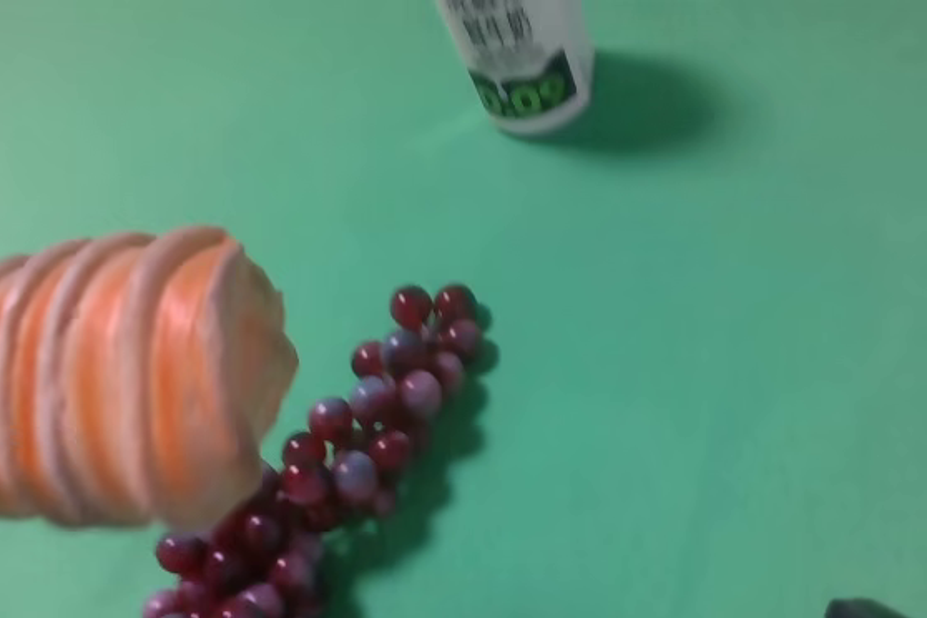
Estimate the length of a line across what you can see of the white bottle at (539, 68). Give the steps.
Actual size ≈ 6.1 cm
Edge pixels: (465, 68), (592, 68)
Size in pixels = 592 - 465 = 127 px
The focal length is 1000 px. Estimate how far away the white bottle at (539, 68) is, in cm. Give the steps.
Depth = focal length · actual size / size in pixels = 1000 · 6.1 / 127 = 48.0 cm
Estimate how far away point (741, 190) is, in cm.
42.6
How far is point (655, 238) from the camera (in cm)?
43.7
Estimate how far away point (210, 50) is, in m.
0.656
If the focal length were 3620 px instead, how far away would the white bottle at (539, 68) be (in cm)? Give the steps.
Depth = focal length · actual size / size in pixels = 3620 · 6.1 / 127 = 173.9 cm
